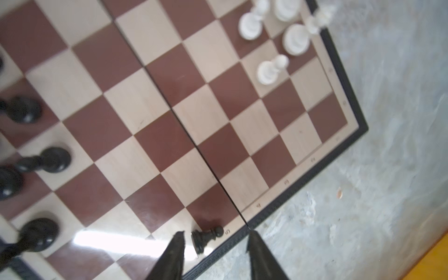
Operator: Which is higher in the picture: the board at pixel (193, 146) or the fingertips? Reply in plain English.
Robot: The board at pixel (193, 146) is higher in the picture.
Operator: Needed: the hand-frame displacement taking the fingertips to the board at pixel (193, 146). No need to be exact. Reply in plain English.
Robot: Travel 2 cm left, 4 cm up and 5 cm forward.
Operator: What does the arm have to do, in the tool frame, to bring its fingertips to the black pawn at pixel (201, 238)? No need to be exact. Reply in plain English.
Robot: In the gripper's own frame, the offset from the fingertips to the black pawn at pixel (201, 238) is 1 cm left, 2 cm down and 2 cm forward.
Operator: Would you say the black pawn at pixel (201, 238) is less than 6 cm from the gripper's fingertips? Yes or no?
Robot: Yes.
